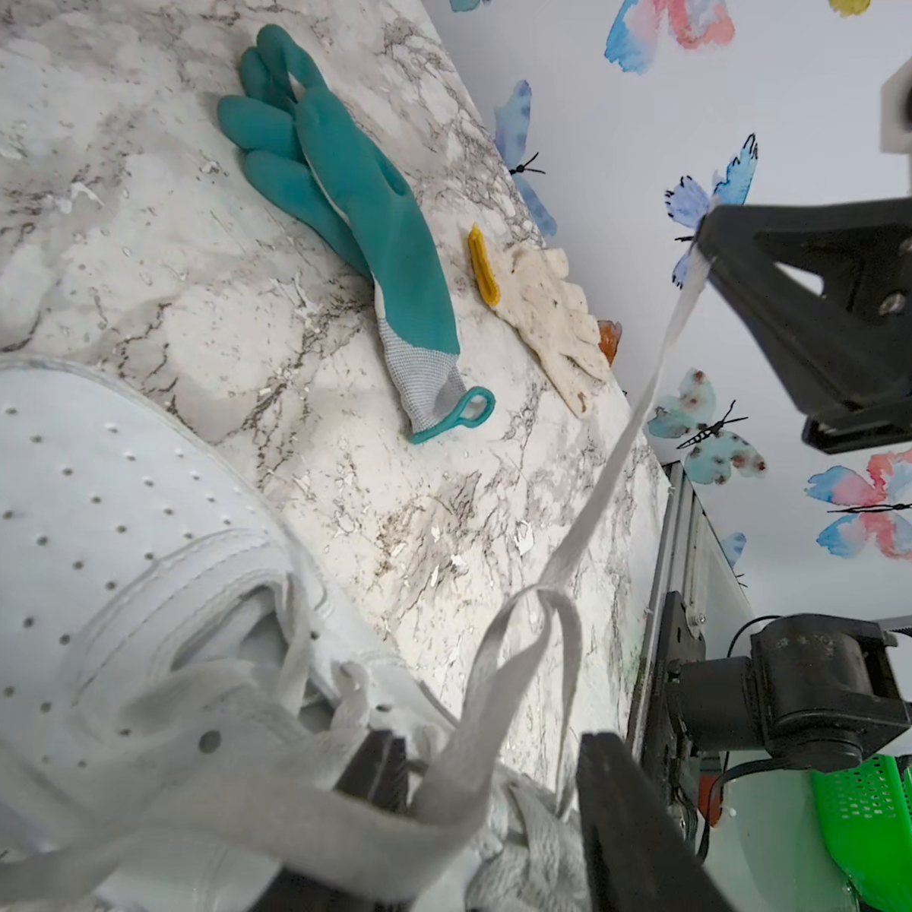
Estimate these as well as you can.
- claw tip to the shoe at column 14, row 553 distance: 0.10 m.
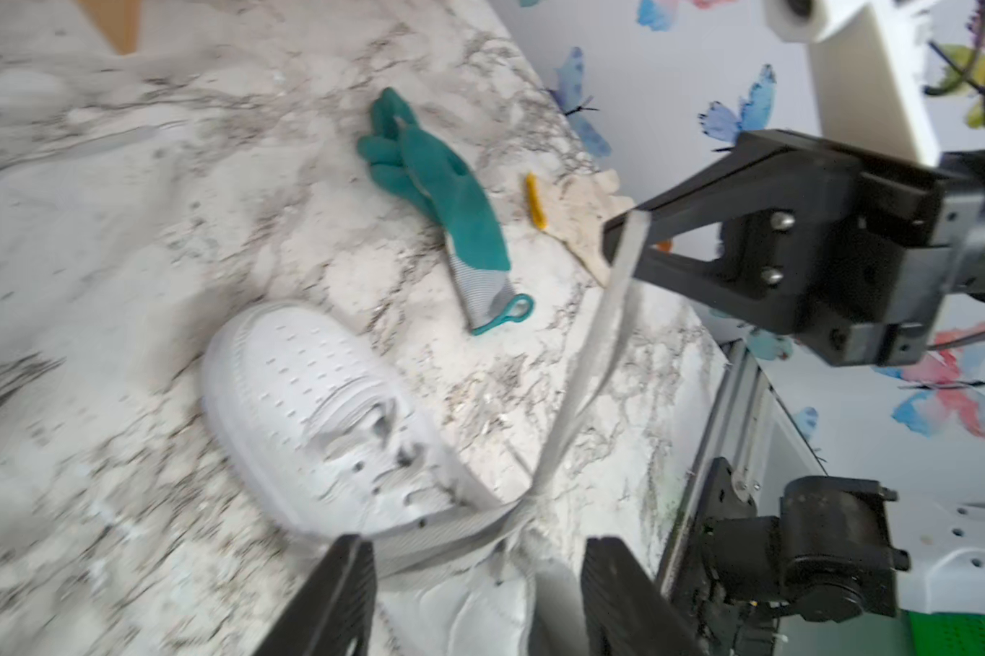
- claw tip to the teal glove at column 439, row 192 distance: 0.31 m.
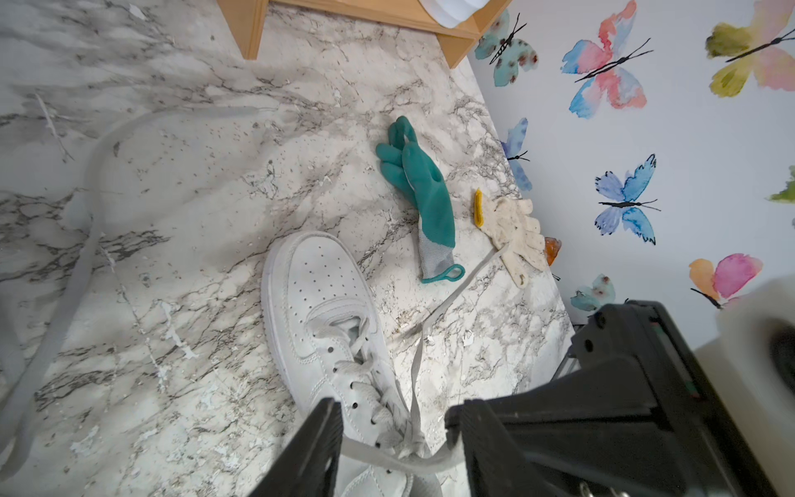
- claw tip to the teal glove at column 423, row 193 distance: 0.28 m.
